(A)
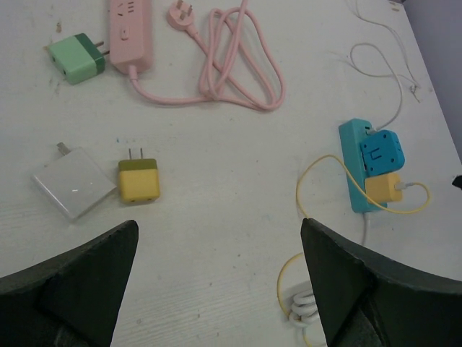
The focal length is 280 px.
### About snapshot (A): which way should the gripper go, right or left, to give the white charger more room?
right

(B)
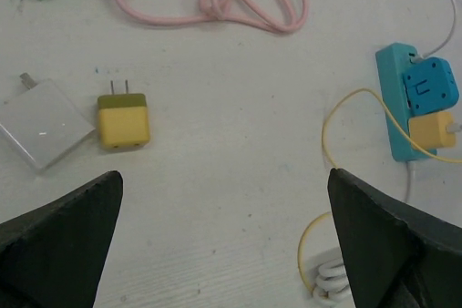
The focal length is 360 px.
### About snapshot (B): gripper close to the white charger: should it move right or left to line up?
left

